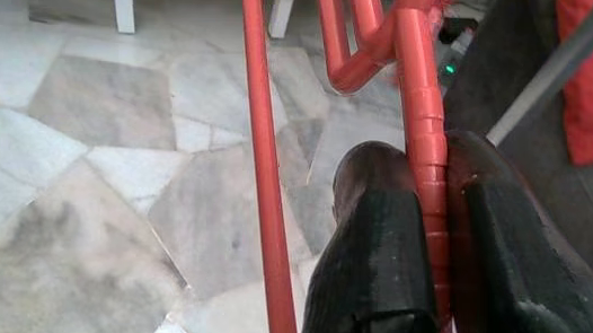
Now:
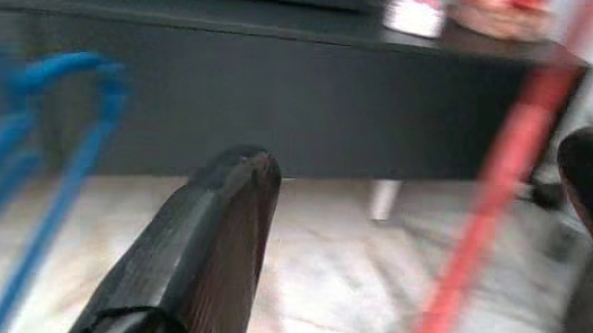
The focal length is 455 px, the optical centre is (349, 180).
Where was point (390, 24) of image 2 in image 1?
out of view
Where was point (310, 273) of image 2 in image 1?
[203, 80]
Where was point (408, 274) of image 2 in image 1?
[302, 87]
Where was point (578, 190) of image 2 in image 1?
on the gripper
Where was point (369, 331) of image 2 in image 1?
hidden
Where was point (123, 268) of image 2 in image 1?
on the gripper
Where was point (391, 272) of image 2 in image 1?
[286, 84]
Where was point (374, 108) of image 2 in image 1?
out of view
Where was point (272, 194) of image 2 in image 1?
on the gripper
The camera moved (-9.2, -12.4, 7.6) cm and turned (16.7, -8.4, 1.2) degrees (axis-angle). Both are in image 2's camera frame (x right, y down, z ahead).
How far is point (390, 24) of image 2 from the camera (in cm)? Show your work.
Same point in image 1: out of view, so can't triangulate
Estimated depth ≈ 95.1 cm
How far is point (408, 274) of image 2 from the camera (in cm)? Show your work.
Same point in image 1: (302, 87)
Lens distortion: small
Corrected for the turn = (302, 87) rotated by (-16.7, 8.4, -1.2) degrees = (369, 222)
Shift in y = 222 - 274 = -52 px
Pixels from centre = 222 - 180 = 42 px
Depth = (focal length × move down - pixels from centre × move ahead) / shift = (455 × (-12.4) - 42 × 7.6) / (-52) = (-5642 - 319.2) / (-52) = -5961.2 / (-52) = 114.6 cm
